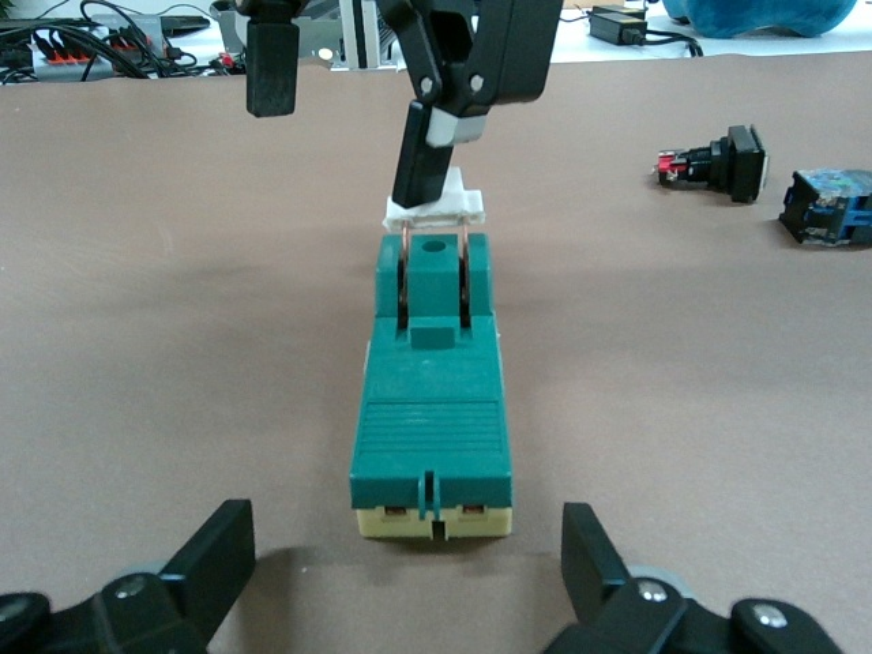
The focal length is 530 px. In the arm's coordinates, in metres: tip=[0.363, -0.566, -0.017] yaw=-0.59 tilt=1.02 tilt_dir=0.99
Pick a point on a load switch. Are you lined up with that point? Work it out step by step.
Load switch: pixel (433, 410)
Going straight down, the gripper lands at: (407, 532)
Error right in the picture ≈ 0.010 m
Error up in the picture ≈ 0.013 m
Picture right, in the arm's axes = (cos(yaw), sin(yaw)) = (cos(-0.59), sin(-0.59)) = (0.831, -0.556)
Picture up, in the arm's axes = (-sin(yaw), cos(yaw)) = (0.556, 0.831)
Move = error right × picture right + error up × picture up = 0.010 × (0.831, -0.556) + 0.013 × (0.556, 0.831) = (0.016, 0.005) m
New position = tip + move = (0.363, -0.566) + (0.016, 0.005) = (0.379, -0.561) m
Distance to move = √(0.016² + 0.005²) = 0.017 m
Lined up (within 0.02 m)? 0.017 < 0.02, so yes
